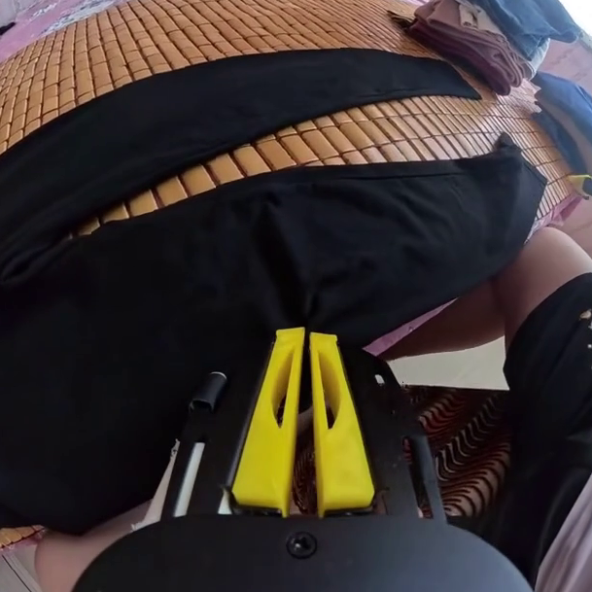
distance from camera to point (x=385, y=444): 67 millimetres
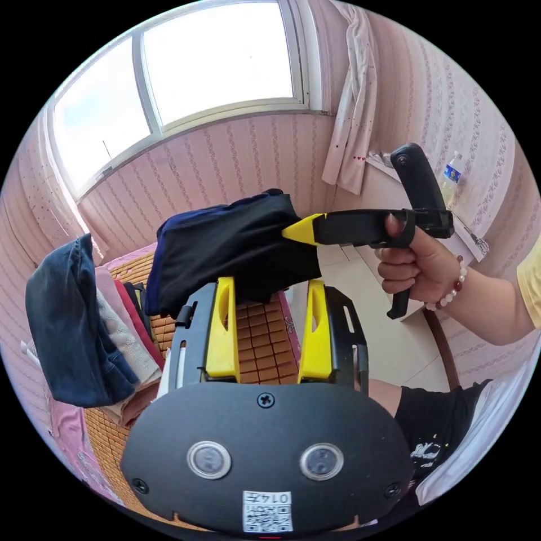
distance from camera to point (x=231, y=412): 41 millimetres
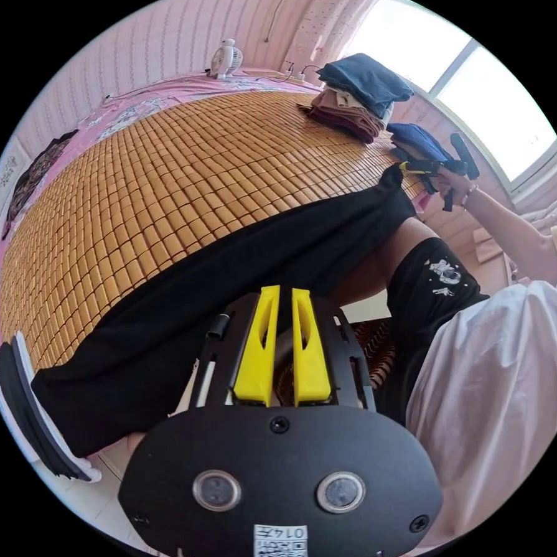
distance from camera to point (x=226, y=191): 329 millimetres
